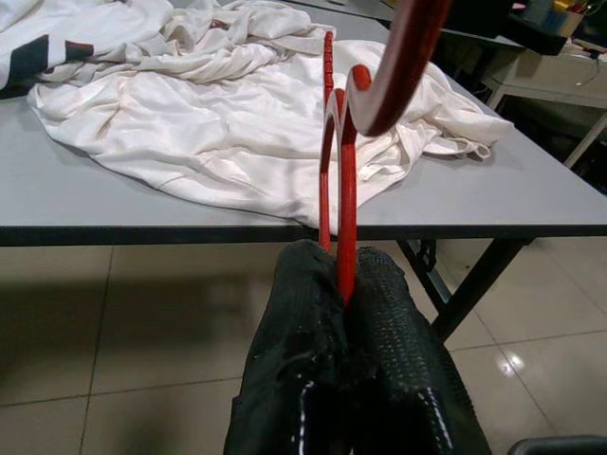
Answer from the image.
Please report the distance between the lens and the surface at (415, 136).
approximately 404 millimetres
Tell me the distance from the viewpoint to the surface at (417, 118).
approximately 418 millimetres
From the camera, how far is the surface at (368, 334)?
approximately 63 millimetres
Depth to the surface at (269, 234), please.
approximately 278 millimetres
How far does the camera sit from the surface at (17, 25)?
approximately 337 millimetres
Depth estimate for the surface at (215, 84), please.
approximately 401 millimetres
